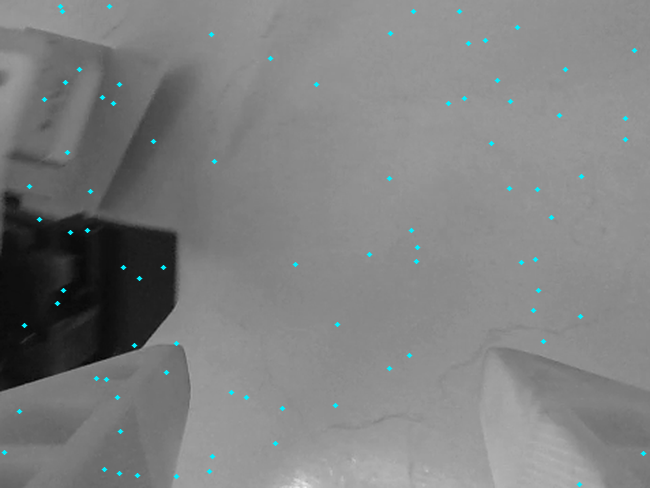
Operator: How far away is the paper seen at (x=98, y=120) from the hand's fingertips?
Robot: The paper seen at (x=98, y=120) is located 10 inches from the end effector's fingertips.
